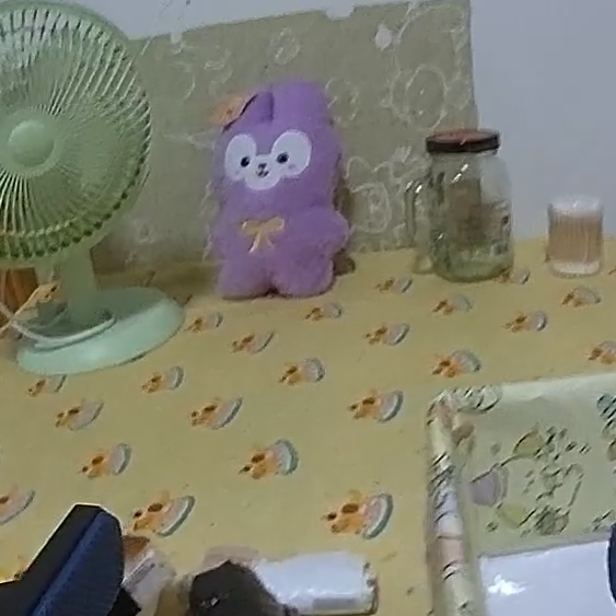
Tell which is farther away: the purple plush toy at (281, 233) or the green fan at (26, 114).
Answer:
the purple plush toy
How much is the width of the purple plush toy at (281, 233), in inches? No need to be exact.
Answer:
5 inches
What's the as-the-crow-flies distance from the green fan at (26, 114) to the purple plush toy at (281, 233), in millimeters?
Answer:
279 millimeters
